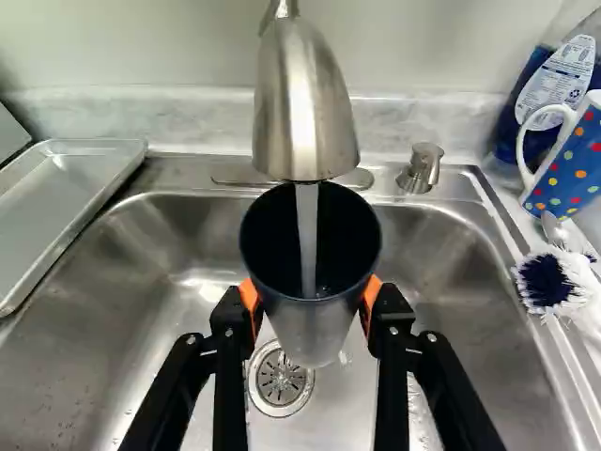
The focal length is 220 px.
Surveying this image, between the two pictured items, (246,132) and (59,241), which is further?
(246,132)

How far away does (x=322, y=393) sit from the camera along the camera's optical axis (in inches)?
13.85

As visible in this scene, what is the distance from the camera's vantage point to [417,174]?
316mm

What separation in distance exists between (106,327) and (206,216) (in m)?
0.208

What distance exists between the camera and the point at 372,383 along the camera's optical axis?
1.158 ft

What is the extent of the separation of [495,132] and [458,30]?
15.4 cm

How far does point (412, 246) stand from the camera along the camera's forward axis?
13.46 inches

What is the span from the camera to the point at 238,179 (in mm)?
344

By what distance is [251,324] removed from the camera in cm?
13.6

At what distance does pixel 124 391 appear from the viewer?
33.4cm

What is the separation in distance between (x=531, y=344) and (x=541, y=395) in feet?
0.136

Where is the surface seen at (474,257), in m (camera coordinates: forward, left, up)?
(0.272, -0.203, -0.029)

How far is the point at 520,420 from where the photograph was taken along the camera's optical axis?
188 mm

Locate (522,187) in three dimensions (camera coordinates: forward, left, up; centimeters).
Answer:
(31.8, -30.9, 6.9)

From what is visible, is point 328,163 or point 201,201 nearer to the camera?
point 328,163

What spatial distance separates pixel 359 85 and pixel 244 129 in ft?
0.648

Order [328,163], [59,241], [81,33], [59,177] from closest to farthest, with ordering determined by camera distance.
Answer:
[328,163] < [59,241] < [81,33] < [59,177]
